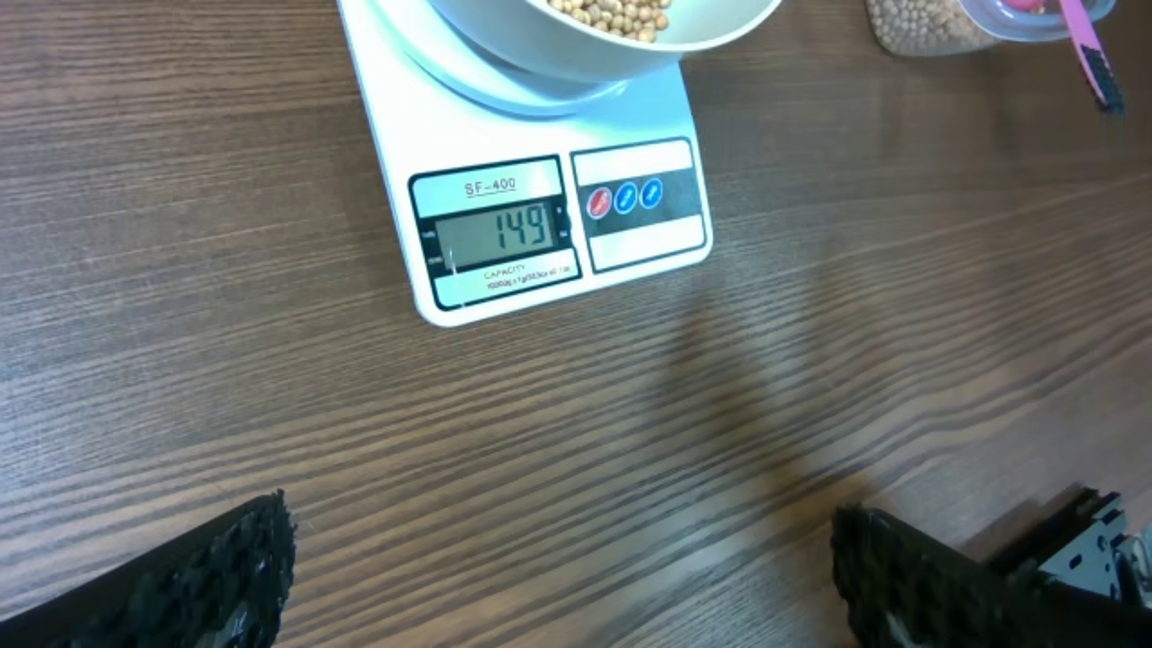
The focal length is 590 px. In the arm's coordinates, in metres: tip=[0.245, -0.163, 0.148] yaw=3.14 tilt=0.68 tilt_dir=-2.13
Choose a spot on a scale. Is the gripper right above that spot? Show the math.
Scale: pixel (546, 173)
Spot straight below the gripper: (420, 444)
Gap right in the image: about 0.046 m
Gap up in the image: about 0.116 m
Image right, in the arm's axes = (cos(yaw), sin(yaw)) = (cos(3.14), sin(3.14)) = (-1.000, 0.002)
Image up, in the arm's axes = (-sin(yaw), cos(yaw)) = (-0.002, -1.000)
Move = gap right * image right + gap up * image up = 0.046 * (-1.000, 0.002) + 0.116 * (-0.002, -1.000) = (-0.046, -0.116) m
Target = tip + move = (0.245, -0.163) + (-0.046, -0.116) = (0.199, -0.279) m
Length of the move = sqrt((-0.046)^2 + (-0.116)^2) = 0.125 m
Lined up (within 0.02 m)? 0.125 >= 0.02, so no
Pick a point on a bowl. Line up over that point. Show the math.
Bowl: pixel (517, 27)
Spot straight below the gripper: (420, 444)
Gap right in the image: about 0.012 m
Gap up in the image: about 0.137 m
Image right, in the arm's axes = (cos(yaw), sin(yaw)) = (cos(3.14), sin(3.14)) = (-1.000, 0.002)
Image up, in the arm's axes = (-sin(yaw), cos(yaw)) = (-0.002, -1.000)
Move = gap right * image right + gap up * image up = 0.012 * (-1.000, 0.002) + 0.137 * (-0.002, -1.000) = (-0.012, -0.137) m
Target = tip + move = (0.245, -0.163) + (-0.012, -0.137) = (0.233, -0.300) m
Length of the move = sqrt((-0.012)^2 + (-0.137)^2) = 0.138 m
Already lined up (within 0.02 m)? 0.138 >= 0.02, so no
